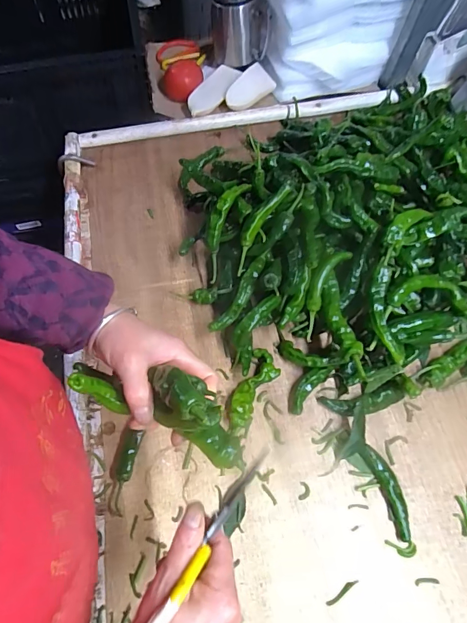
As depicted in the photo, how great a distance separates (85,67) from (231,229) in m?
0.375

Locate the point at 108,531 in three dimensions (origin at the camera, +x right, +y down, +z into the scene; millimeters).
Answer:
(-147, 254, 463)

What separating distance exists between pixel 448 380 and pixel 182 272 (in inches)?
15.16

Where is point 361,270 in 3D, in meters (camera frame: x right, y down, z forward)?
(0.164, -0.055, 0.556)

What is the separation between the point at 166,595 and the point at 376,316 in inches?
14.38

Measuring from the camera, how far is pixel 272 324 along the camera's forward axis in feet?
1.891

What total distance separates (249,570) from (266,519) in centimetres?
5.5

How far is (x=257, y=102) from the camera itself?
747mm

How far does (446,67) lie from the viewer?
2.532ft

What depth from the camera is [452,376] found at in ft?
1.852

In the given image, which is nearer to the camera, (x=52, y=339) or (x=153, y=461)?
(x=52, y=339)

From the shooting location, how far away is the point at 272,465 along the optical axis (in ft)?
1.659

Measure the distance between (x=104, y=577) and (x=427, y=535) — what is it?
1.190ft

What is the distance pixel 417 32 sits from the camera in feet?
2.306

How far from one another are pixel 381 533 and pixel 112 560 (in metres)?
0.304

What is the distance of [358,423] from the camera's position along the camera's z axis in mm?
520

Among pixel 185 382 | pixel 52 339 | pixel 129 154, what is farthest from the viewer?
pixel 129 154

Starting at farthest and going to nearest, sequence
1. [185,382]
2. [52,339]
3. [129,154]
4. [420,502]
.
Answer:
1. [129,154]
2. [420,502]
3. [52,339]
4. [185,382]

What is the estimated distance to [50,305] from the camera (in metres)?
0.343

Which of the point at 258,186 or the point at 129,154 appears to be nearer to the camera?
the point at 258,186

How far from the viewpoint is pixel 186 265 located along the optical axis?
0.616 meters

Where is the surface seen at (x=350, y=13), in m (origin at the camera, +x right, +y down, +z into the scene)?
(0.185, -0.484, 0.669)

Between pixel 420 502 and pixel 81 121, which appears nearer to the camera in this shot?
pixel 420 502
